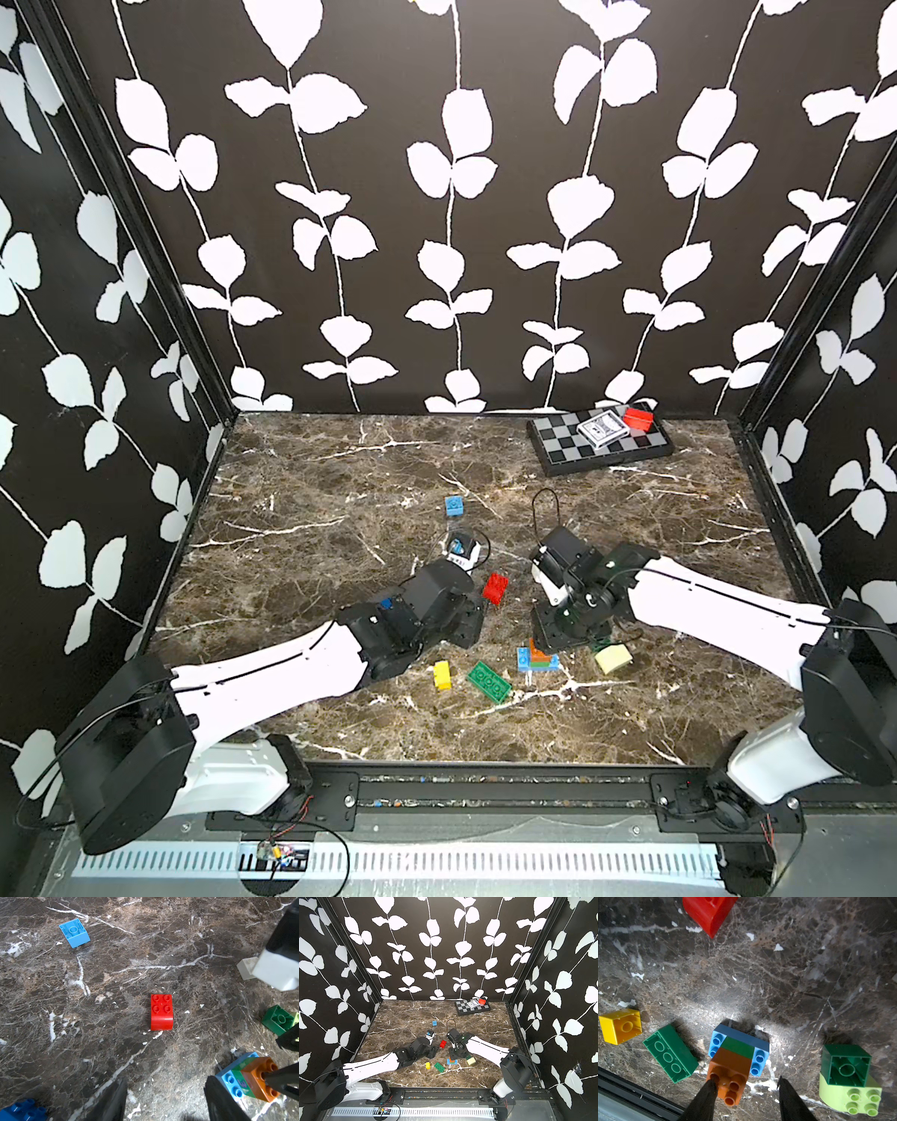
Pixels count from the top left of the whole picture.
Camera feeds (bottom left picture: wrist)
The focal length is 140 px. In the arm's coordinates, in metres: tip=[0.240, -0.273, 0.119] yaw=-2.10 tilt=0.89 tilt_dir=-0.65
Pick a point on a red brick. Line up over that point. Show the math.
Red brick: at (161, 1011)
Where the gripper would land: (152, 1074)
Gap right in the picture ≈ 0.010 m
Gap up in the picture ≈ 0.076 m
Picture right, in the arm's axes = (cos(yaw), sin(yaw)) = (cos(-2.10), sin(-2.10)) = (-0.505, -0.863)
Picture up, in the arm's axes = (-sin(yaw), cos(yaw)) = (0.863, -0.505)
Move = gap right * picture right + gap up * picture up = 0.010 * (-0.505, -0.863) + 0.076 * (0.863, -0.505) = (0.061, -0.047) m
New position = tip + move = (0.240, -0.273) + (0.061, -0.047) = (0.301, -0.320) m
Length of the move = sqrt(0.061^2 + (-0.047)^2) = 0.077 m
Lined up already (within 0.02 m)? 0.077 >= 0.02, so no
